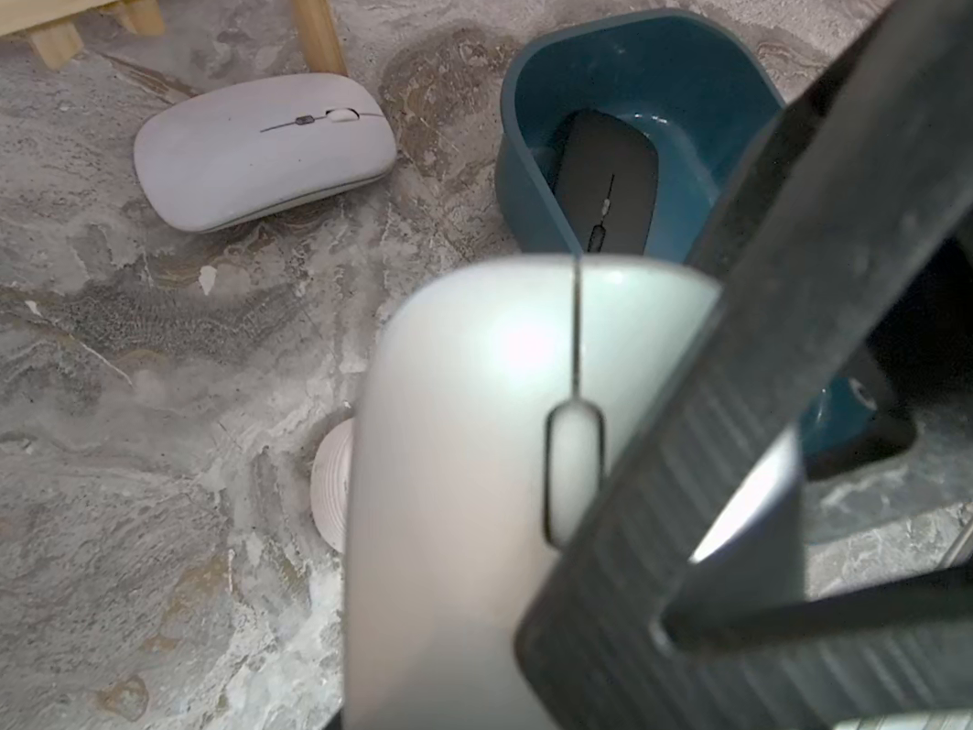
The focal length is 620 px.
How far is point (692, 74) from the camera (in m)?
0.357
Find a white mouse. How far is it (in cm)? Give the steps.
Pixel: (269, 143)
Endpoints: (243, 83), (281, 209)
Size in pixels = √((281 − 243)² + (209 − 83)²) = 132 px
Physical size ≈ 5.6 cm
Distance = focal length × physical size / size in pixels = 620 × 5.6 / 132 = 26.3 cm
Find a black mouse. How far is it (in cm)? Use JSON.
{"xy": [605, 178], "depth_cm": 32.7}
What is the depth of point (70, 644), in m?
0.217
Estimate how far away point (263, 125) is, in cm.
26.7
